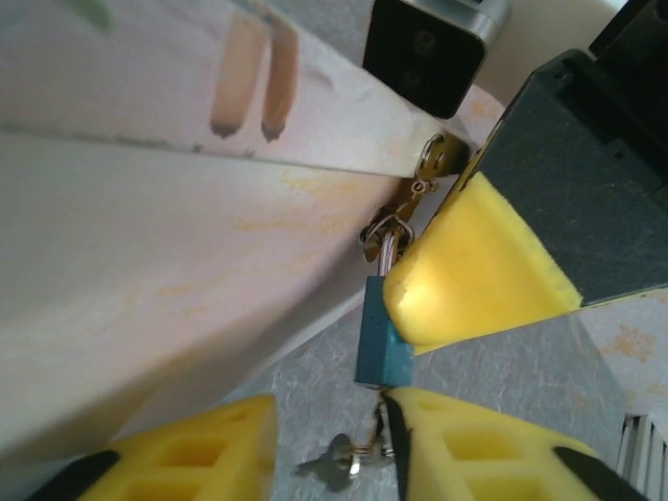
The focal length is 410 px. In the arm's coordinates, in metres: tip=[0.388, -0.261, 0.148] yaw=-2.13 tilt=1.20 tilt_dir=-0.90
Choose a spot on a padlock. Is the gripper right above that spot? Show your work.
Padlock: at (383, 354)
Going straight down, the gripper lands at: (334, 403)
Error right in the picture ≈ 0.001 m
Error up in the picture ≈ 0.008 m
Picture right, in the arm's axes = (cos(yaw), sin(yaw)) = (cos(-2.13), sin(-2.13)) = (-0.531, -0.848)
Picture up, in the arm's axes = (-sin(yaw), cos(yaw)) = (0.848, -0.531)
Move = error right * picture right + error up * picture up = 0.001 * (-0.531, -0.848) + 0.008 * (0.848, -0.531) = (0.006, -0.005) m
Target = tip + move = (0.388, -0.261) + (0.006, -0.005) = (0.394, -0.266) m
Distance to move = sqrt(0.006^2 + (-0.005)^2) = 0.008 m
Lined up (within 0.02 m)? 0.008 < 0.02, so yes
